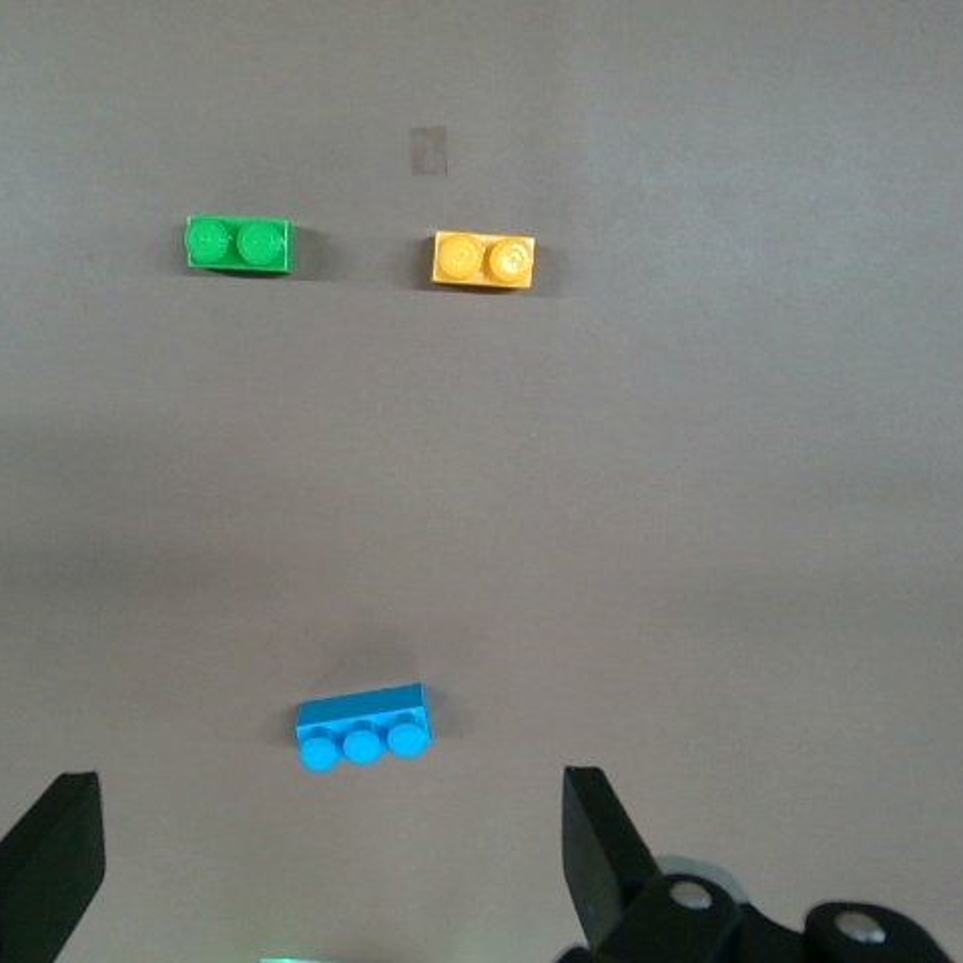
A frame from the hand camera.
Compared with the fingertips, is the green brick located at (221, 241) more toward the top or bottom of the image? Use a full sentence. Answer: The green brick located at (221, 241) is nearer the top of the image than the fingertips.
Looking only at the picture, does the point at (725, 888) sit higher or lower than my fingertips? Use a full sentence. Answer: In the picture, the point at (725, 888) appears lower than the fingertips.
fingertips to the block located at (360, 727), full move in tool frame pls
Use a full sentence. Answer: The TCP reaches the block located at (360, 727) after a tool-frame translation of 0.9 cm left, 14.1 cm down and 38.1 cm forward.
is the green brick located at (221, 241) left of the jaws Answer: Yep
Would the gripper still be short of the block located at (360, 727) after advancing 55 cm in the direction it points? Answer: Nope
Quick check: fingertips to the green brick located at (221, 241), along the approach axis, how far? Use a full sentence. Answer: Measured along the approach axis, the fingertips are short of the green brick located at (221, 241) by 32.1 cm.
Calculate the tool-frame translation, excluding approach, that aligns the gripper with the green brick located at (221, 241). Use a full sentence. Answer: Aligning the claw with the green brick located at (221, 241) in the tool frame takes 8.9 cm left and 18.5 cm up.
